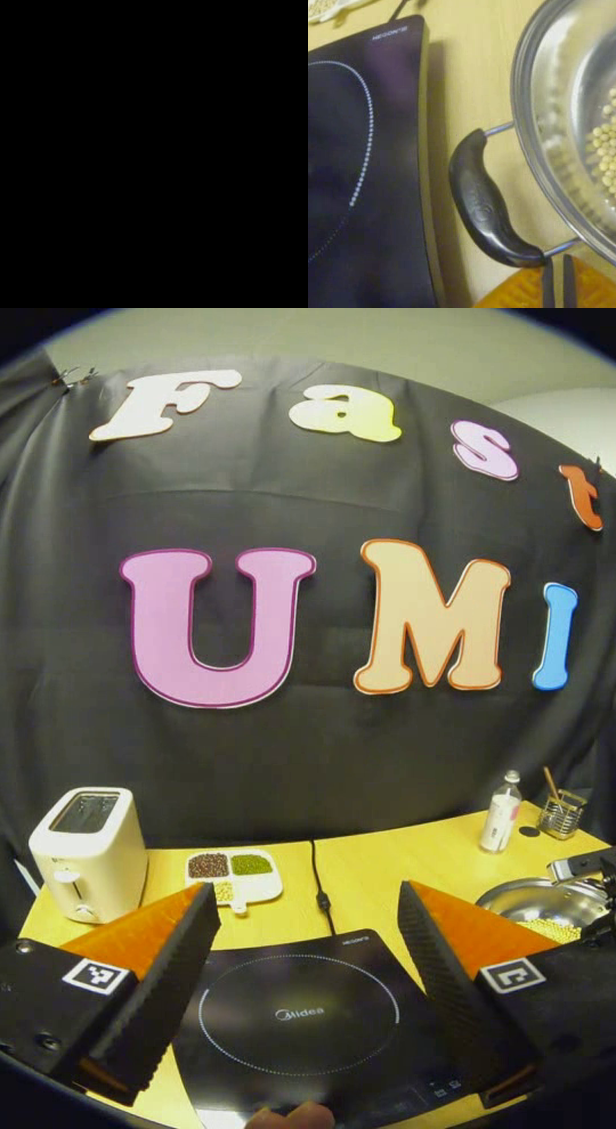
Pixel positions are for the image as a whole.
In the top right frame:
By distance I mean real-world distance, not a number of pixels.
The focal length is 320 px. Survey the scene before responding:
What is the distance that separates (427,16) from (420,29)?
0.109 meters

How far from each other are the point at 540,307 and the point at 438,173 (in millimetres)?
155

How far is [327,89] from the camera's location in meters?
0.245

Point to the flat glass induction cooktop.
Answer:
(317, 186)

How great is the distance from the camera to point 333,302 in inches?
6.56

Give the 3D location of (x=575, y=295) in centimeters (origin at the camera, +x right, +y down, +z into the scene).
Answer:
(3.9, 6.4, 10.6)

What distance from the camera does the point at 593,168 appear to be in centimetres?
19.9

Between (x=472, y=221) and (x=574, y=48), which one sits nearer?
(x=472, y=221)

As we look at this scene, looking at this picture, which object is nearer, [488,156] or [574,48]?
[574,48]

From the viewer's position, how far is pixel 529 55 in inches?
6.84

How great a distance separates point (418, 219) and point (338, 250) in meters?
0.061

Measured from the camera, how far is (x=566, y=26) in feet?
0.613

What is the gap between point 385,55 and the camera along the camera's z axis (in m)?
0.244

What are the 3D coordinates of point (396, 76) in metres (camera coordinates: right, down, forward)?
(-0.052, -0.064, 0.229)

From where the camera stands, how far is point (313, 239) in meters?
0.189

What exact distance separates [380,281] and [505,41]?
0.821 feet

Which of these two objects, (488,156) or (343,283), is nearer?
(343,283)

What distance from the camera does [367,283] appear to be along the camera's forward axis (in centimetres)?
16.7
